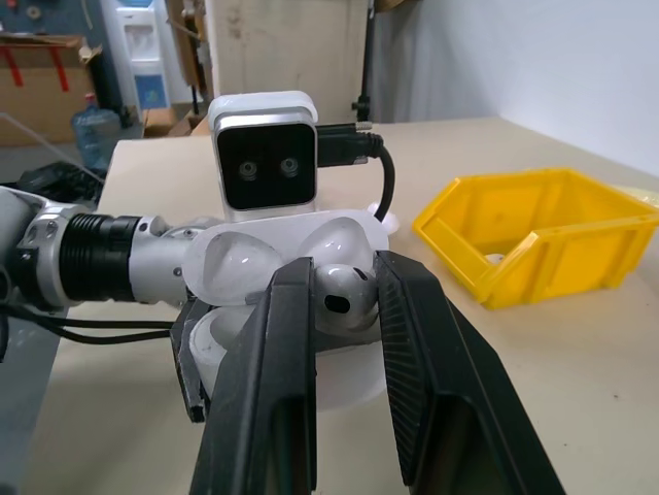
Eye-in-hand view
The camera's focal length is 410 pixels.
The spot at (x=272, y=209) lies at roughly 181 millimetres from the camera.
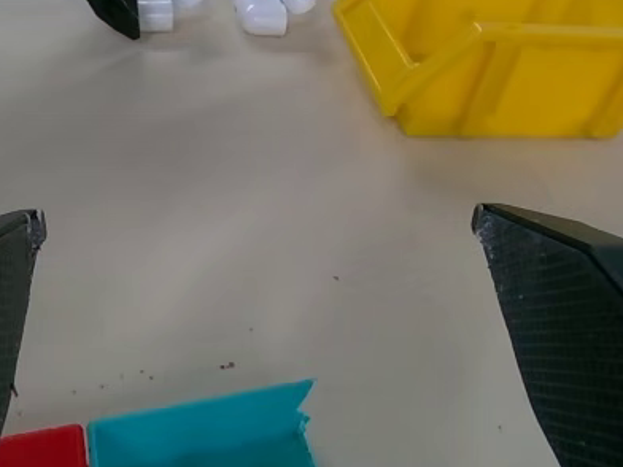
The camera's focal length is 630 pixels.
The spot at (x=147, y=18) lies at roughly 386 millimetres from the camera.
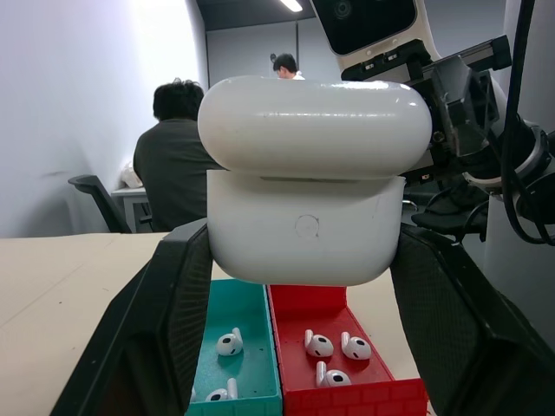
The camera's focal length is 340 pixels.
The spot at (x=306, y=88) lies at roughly 75 millimetres from the camera.
